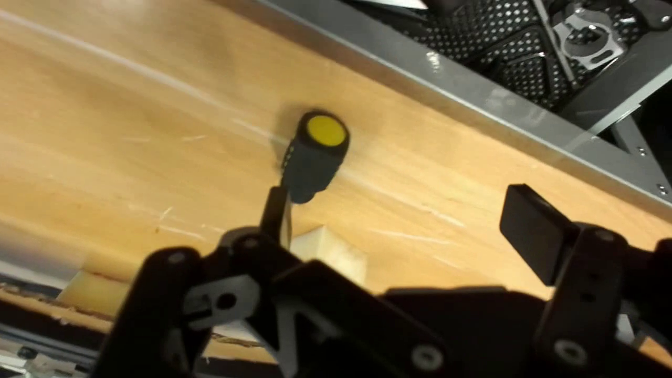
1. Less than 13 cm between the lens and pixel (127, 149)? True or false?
false
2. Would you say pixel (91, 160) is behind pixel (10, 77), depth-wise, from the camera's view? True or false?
true
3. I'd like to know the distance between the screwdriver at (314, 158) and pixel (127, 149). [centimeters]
15.0 cm
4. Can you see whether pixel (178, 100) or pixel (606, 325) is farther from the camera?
pixel (178, 100)
